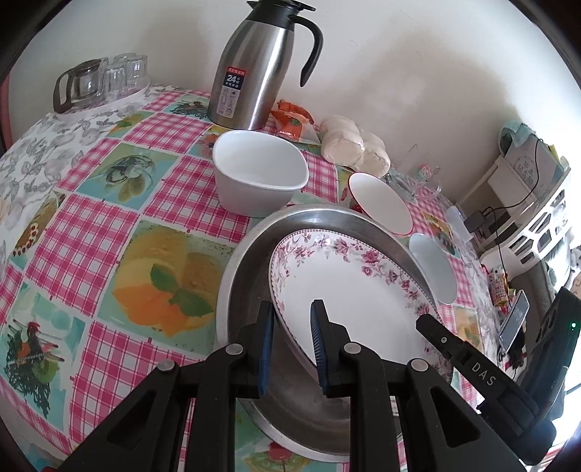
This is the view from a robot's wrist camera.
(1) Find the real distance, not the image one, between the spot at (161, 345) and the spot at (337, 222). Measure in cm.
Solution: ~19.9 centimeters
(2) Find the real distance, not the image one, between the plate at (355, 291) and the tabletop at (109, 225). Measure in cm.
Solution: ~26.3 centimeters
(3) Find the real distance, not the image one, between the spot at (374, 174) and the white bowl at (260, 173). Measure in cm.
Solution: ~24.7 centimeters
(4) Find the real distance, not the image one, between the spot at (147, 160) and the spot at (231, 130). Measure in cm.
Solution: ~17.0 centimeters
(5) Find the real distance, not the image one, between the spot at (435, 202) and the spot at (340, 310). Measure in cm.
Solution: ~55.4 centimeters
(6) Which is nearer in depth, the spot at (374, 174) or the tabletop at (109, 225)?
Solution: The tabletop at (109, 225).
